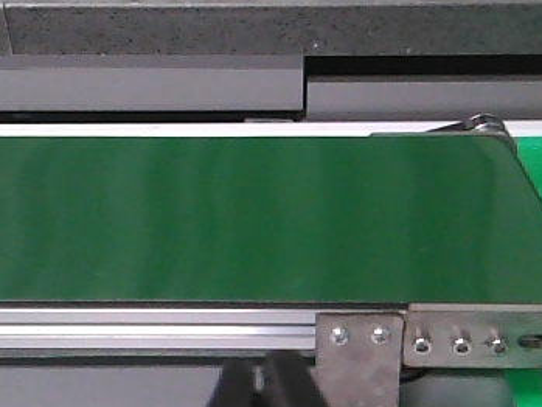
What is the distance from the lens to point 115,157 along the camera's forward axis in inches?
15.71

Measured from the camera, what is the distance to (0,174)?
1.256 ft

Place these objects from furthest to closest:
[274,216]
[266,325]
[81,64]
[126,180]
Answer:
[81,64], [126,180], [274,216], [266,325]

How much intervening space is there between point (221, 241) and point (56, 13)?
1.010 feet

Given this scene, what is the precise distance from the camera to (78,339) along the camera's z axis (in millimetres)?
300

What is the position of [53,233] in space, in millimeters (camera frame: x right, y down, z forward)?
(-96, 13, 335)

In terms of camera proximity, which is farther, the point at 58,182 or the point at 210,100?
the point at 210,100

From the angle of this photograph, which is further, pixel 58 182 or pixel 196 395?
pixel 58 182

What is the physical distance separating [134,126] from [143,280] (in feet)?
1.055

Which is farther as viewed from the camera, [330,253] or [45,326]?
[330,253]

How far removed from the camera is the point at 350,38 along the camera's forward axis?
566 millimetres

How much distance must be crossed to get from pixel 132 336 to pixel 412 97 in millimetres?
375

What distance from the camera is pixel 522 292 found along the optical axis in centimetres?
29.6

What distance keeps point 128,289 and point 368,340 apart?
0.315 ft

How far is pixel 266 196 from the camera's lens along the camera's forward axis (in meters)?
0.364

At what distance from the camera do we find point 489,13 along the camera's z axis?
0.555 meters

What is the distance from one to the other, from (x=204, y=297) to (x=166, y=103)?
339 mm

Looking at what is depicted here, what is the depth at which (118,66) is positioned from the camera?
0.589 m

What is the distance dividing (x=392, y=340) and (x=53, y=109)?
0.404 meters

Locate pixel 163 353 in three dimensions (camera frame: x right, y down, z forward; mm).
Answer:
(-43, 60, 306)

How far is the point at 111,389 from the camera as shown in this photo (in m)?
0.353

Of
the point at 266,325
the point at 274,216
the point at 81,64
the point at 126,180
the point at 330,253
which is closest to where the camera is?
the point at 266,325

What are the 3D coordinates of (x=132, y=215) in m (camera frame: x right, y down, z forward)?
(-0.063, 0.005, 0.348)
